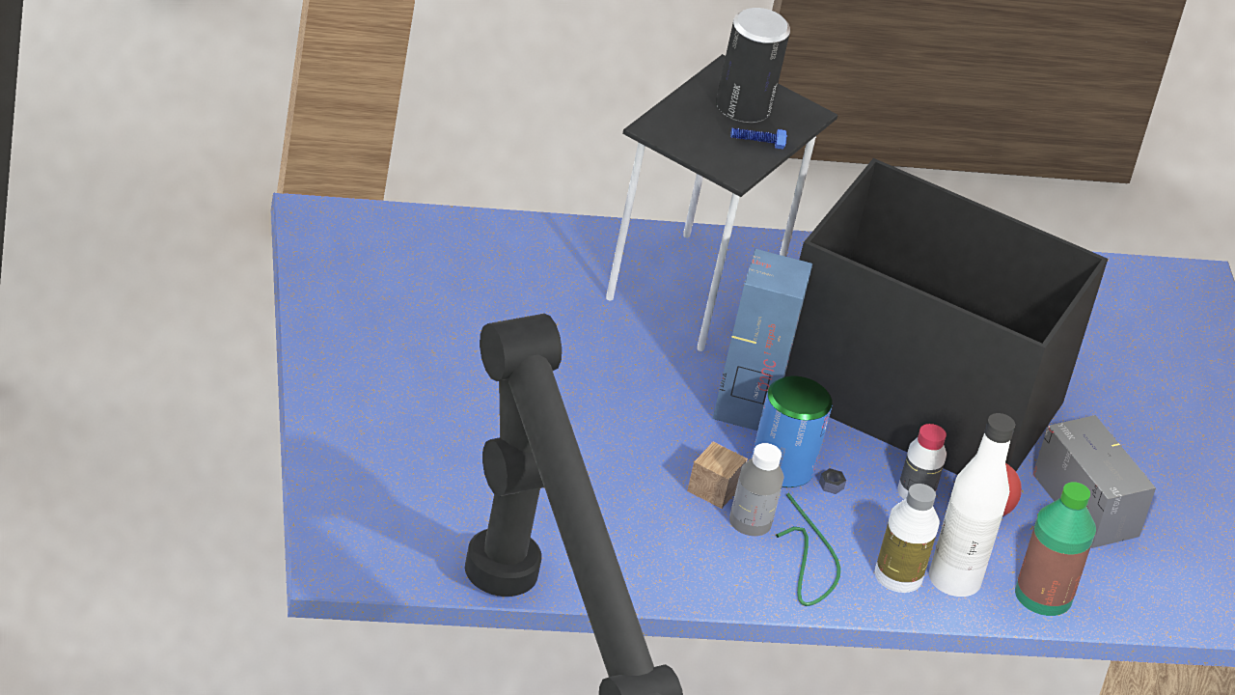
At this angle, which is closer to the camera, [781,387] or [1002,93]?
[781,387]

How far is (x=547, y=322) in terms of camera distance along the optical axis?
4066mm

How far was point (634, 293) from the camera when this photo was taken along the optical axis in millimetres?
4634

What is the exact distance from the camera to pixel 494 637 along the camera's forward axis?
5.42 m

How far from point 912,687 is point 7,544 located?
1.28 m

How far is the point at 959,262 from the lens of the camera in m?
4.56

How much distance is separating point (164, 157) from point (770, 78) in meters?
1.90

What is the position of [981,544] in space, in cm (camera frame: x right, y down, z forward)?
(39.9, 21.6, 426.8)

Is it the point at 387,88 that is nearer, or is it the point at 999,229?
the point at 999,229

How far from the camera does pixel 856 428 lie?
450.7 cm

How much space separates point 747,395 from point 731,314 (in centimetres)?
21.0

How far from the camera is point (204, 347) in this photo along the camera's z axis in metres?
5.80

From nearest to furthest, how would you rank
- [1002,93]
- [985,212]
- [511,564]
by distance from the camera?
[511,564] < [985,212] < [1002,93]

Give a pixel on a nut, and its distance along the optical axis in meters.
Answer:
(836, 483), 4.407 meters

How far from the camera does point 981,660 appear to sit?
5.55 metres

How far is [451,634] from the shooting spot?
5415 mm

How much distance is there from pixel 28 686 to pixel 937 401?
1441 mm

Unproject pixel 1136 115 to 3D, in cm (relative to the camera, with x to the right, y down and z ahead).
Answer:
(85.4, -38.2, 641.4)
